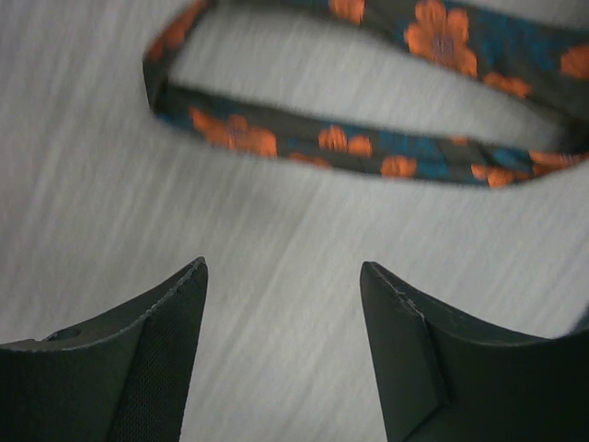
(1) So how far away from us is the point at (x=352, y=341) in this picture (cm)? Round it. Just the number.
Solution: 26
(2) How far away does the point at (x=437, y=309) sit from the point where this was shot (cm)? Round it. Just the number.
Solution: 9
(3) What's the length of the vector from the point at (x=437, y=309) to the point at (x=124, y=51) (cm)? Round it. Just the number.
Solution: 21
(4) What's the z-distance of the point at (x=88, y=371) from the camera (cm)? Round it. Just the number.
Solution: 6
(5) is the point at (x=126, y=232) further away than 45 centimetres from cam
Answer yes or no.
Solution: no
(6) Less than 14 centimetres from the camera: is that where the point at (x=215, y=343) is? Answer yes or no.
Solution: no
